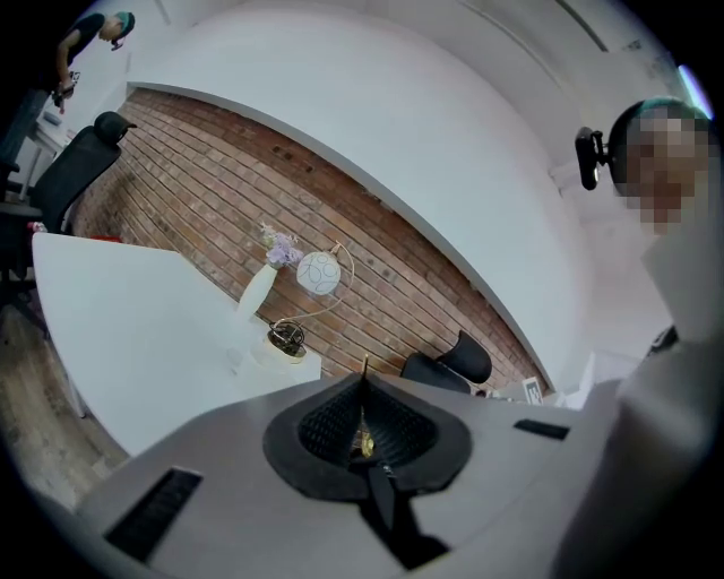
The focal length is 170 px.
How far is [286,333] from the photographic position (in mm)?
563

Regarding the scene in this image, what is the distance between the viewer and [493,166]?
666mm

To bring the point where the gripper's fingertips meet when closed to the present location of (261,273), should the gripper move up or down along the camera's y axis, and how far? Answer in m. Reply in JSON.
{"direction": "up", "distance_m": 0.107}

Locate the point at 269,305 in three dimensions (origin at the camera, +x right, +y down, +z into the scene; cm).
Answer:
(-37.6, 6.8, 63.8)

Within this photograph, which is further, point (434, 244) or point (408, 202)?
point (434, 244)

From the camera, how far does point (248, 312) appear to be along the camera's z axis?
0.532m

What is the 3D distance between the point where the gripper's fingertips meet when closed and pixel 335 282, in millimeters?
415

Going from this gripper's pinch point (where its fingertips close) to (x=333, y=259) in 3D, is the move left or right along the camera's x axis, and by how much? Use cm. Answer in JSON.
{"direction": "left", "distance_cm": 9.7}

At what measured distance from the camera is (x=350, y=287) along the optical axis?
0.701 meters

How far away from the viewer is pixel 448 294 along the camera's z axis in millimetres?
806

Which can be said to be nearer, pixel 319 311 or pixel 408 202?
pixel 408 202

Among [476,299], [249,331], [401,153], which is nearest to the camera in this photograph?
[249,331]

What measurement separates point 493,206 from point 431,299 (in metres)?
0.566

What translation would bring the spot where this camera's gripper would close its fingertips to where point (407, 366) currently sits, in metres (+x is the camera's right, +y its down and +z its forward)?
(0.175, 0.265, 0.540)

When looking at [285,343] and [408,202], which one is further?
[408,202]

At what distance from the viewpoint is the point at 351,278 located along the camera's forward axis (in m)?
0.699

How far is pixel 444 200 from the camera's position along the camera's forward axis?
23.93 inches

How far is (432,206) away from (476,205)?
0.257 metres

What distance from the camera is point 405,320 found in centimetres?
76.5

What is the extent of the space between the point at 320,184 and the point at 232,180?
40.1cm

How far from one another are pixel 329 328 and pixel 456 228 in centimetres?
66.9

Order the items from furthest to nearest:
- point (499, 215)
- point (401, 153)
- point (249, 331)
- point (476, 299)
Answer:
1. point (476, 299)
2. point (499, 215)
3. point (401, 153)
4. point (249, 331)

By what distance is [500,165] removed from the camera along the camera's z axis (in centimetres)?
67.9

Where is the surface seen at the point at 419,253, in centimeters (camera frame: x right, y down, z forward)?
(25.8, -16.2, 75.4)

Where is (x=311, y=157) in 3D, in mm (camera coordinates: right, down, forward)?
(-225, -577, 624)

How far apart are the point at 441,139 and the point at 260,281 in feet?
3.156

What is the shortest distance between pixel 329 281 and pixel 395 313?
383 millimetres
